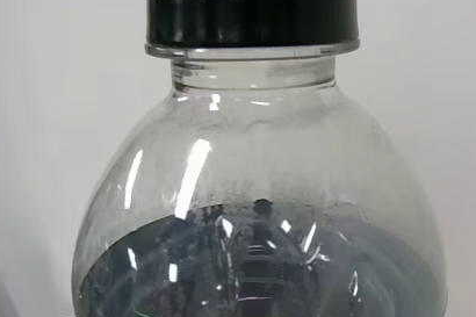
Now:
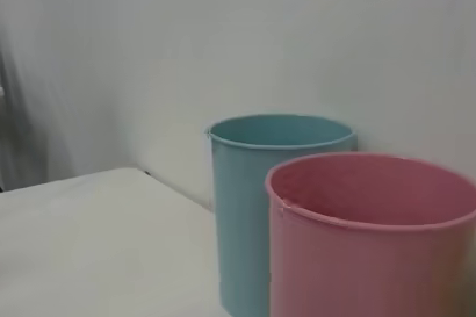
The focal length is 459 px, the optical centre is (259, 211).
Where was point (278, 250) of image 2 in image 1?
out of view
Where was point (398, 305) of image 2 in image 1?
out of view
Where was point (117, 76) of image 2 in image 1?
[36, 223]
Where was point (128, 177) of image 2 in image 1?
out of view
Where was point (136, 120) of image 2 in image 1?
[63, 268]
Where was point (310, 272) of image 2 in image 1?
out of view
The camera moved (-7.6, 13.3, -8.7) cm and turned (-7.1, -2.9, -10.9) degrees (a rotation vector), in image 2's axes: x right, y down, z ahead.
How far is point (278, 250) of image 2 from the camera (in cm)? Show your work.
Same point in image 1: out of view, so can't triangulate
Depth by eye ≈ 33.6 cm
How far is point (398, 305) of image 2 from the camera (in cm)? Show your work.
Same point in image 1: out of view, so can't triangulate
Depth by eye ≈ 30.1 cm
